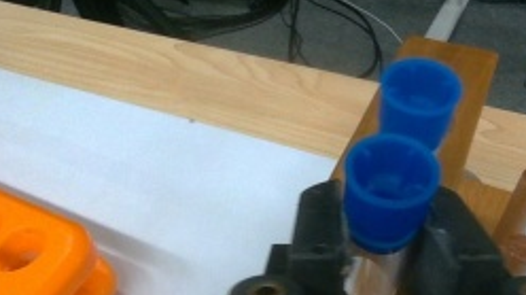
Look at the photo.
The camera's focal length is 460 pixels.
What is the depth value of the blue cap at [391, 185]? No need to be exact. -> 0.08 m
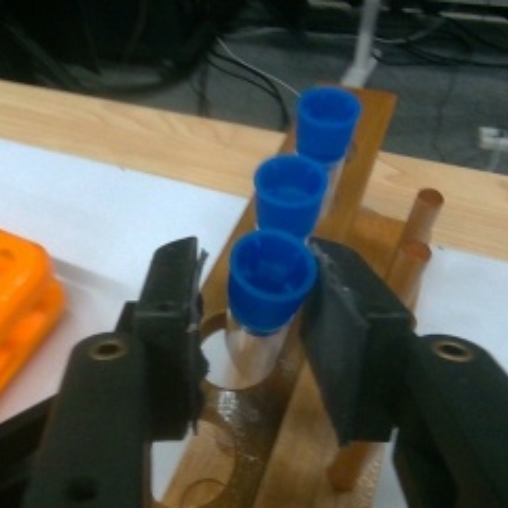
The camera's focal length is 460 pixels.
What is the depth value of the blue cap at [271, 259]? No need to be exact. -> 0.08 m
